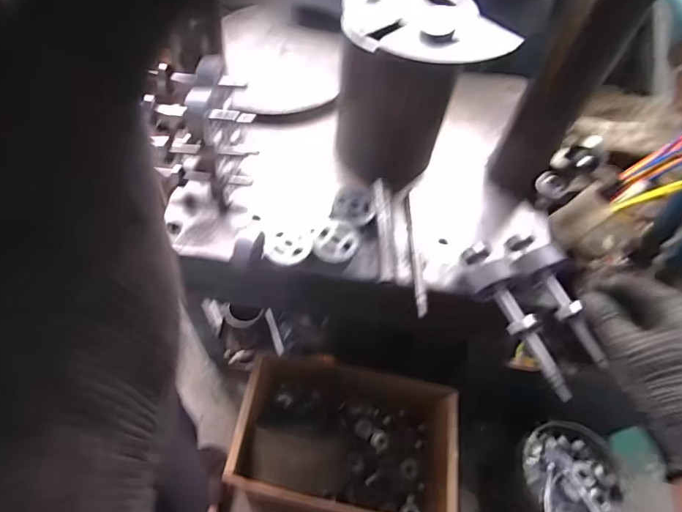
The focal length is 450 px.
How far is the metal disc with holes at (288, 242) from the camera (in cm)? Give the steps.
Edge pixels: (263, 244), (312, 244)
True span ≈ 5.5 cm
Span in the image = 312 − 263 = 49 px
Depth = focal length × true span / span in the image = 450 × 5.5 / 49 = 50.5 cm
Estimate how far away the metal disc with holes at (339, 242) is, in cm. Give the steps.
Edge pixels: (311, 245), (360, 244)
True span ≈ 5.5 cm
Span in the image = √((360 − 311)² + (245 − 244)²) = 49 px
Depth = focal length × true span / span in the image = 450 × 5.5 / 49 = 50.5 cm
